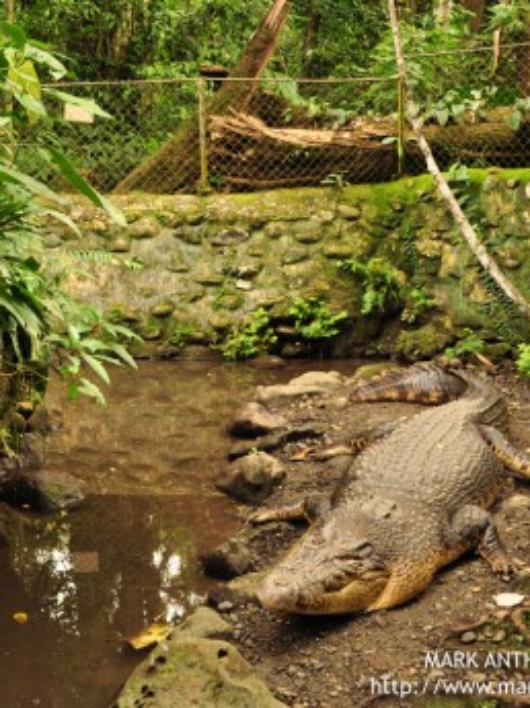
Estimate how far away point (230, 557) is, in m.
4.49
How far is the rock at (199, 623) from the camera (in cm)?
386.5
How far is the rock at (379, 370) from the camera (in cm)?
718.8
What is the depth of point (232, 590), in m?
4.23
